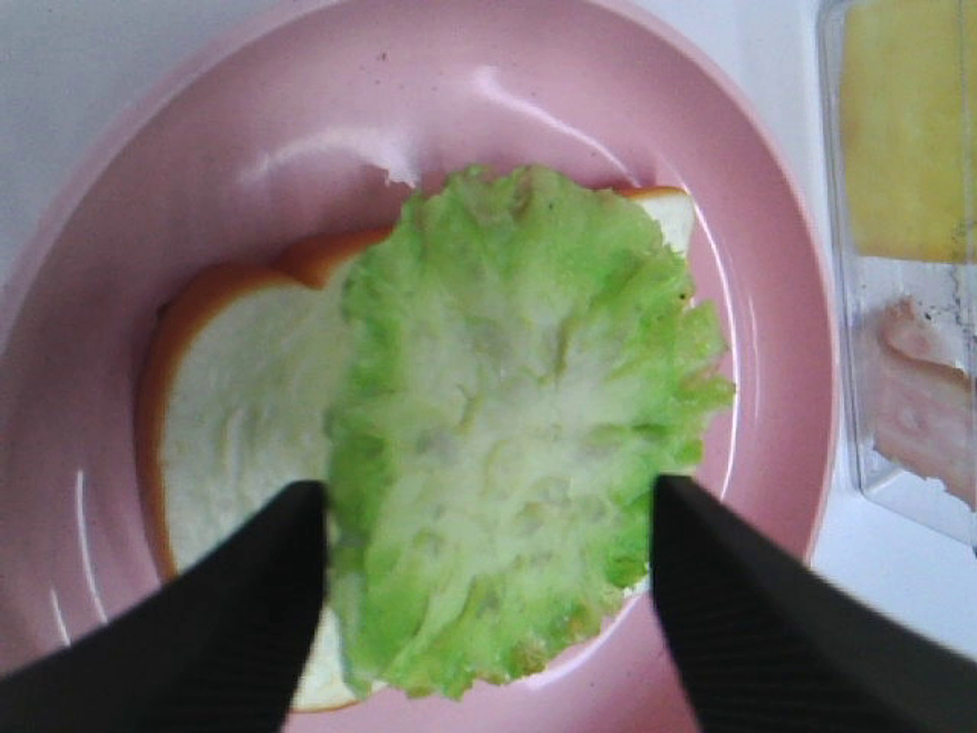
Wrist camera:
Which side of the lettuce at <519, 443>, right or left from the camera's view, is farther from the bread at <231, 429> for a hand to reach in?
Right
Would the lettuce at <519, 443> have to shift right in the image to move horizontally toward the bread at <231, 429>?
No
